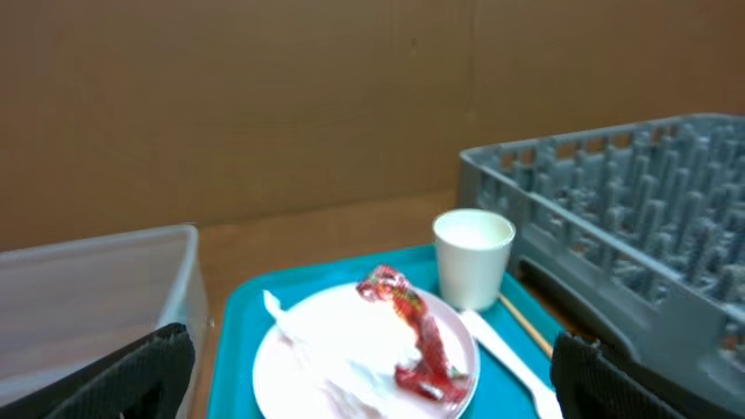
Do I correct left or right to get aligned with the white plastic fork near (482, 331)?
Right.
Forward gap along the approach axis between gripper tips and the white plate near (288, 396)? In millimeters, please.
136 mm.
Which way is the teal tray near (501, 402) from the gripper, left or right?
Right.
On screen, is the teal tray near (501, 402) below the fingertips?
Yes.
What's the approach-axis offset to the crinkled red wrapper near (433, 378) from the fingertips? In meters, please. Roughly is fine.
0.13 m.
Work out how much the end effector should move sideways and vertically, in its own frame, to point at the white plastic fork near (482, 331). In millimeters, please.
102 mm to the right, 182 mm down.
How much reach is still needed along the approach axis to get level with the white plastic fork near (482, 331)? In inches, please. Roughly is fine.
8 in.
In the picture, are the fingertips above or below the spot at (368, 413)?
Above.
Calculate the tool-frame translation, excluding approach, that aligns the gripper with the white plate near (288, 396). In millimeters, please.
68 mm to the left, 195 mm down.
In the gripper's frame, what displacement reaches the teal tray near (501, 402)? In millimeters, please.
99 mm to the right, 188 mm down, 126 mm forward.
